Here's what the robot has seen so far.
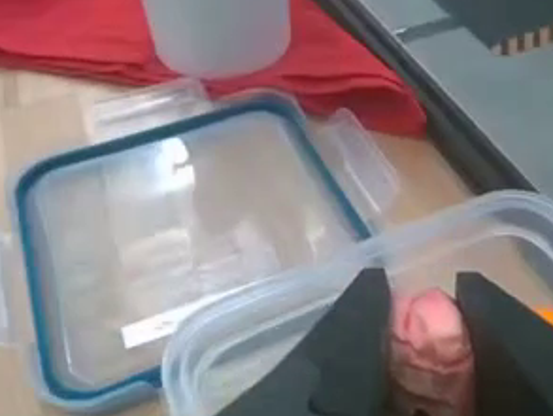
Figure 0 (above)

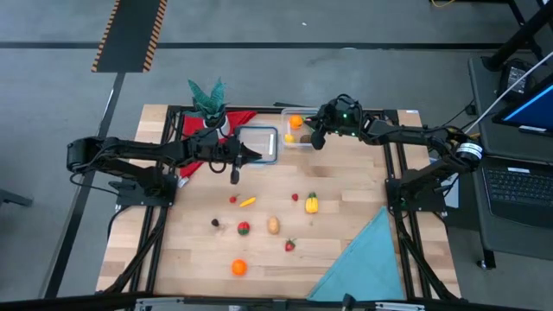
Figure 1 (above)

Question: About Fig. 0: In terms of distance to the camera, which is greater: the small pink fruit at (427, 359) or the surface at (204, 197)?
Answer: surface at (204, 197)

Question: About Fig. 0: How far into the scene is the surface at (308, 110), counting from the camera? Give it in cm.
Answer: 39.2

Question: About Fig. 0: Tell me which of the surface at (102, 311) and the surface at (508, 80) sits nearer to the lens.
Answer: surface at (102, 311)

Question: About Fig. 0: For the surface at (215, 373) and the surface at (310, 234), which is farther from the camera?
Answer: surface at (310, 234)

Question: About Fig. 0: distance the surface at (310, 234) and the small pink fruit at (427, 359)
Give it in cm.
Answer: 24.1

